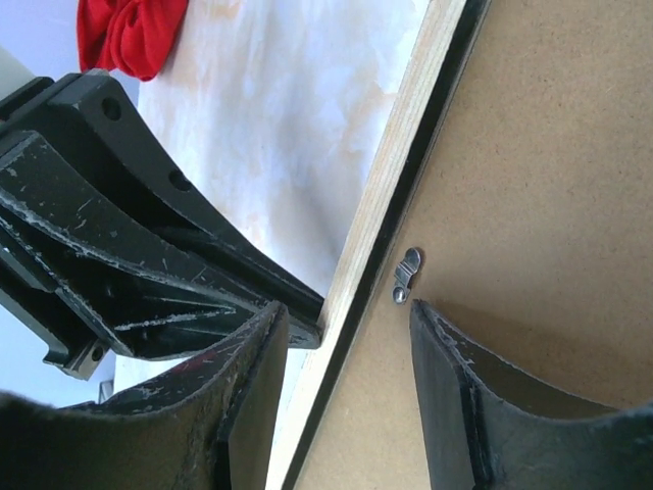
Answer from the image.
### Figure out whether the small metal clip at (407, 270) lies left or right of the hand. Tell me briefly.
Right!

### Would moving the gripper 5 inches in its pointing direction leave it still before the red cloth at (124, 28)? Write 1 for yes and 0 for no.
1

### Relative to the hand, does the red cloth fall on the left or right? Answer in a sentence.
For the red cloth, it's left.

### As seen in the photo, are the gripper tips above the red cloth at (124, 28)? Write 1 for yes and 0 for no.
0.

